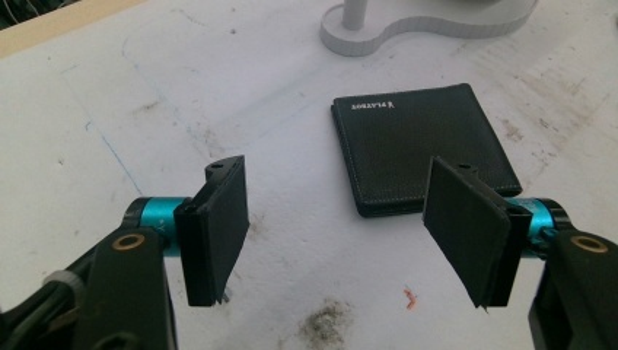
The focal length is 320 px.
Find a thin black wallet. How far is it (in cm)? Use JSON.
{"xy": [400, 127], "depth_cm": 23.5}
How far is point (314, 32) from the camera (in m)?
0.30
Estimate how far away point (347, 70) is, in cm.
28.0
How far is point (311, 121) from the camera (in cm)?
25.2
